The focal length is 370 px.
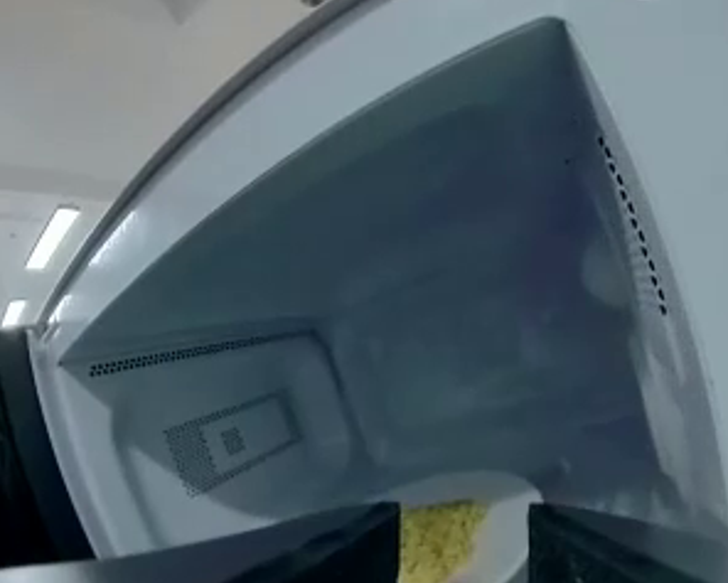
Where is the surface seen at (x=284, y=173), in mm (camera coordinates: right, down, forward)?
(-22, -31, 98)

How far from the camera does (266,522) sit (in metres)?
0.274

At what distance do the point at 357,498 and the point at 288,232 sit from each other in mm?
287

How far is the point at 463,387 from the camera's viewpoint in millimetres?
347

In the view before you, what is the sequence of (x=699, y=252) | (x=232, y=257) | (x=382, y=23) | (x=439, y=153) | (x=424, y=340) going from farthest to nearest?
(x=424, y=340)
(x=232, y=257)
(x=439, y=153)
(x=382, y=23)
(x=699, y=252)

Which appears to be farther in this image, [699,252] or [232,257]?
[232,257]

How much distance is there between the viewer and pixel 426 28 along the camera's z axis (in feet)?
0.235

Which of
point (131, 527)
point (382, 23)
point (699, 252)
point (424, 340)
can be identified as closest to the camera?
point (699, 252)

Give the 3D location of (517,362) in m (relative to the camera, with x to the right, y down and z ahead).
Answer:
(0.140, 0.066, 0.317)

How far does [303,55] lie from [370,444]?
1.247 feet

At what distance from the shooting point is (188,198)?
0.114 metres

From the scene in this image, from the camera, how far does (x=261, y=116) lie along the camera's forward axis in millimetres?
97

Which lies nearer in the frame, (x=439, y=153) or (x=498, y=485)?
(x=439, y=153)

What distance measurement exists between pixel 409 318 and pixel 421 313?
1.5 cm

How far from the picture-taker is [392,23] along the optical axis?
76 millimetres

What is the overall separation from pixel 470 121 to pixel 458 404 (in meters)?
0.309

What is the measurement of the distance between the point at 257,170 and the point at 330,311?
0.293m

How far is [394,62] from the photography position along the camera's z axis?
0.076m

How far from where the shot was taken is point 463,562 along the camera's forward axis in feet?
0.485

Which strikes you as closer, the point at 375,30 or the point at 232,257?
the point at 375,30

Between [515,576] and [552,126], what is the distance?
0.177m

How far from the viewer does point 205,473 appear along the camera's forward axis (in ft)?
0.895

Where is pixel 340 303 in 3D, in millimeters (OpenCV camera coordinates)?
(-23, 12, 371)
